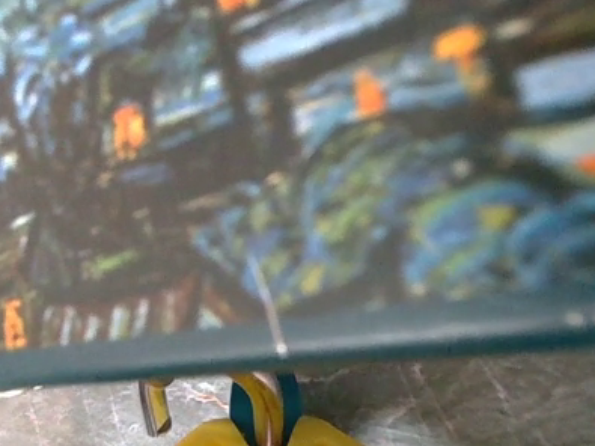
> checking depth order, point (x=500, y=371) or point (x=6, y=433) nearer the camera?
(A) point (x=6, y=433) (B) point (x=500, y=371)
B
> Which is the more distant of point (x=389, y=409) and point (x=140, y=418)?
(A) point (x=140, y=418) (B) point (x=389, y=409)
A
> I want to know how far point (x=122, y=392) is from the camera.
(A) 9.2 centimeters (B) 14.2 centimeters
B
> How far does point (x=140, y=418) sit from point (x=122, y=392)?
0.8 centimeters
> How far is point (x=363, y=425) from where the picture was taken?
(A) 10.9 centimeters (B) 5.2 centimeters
A
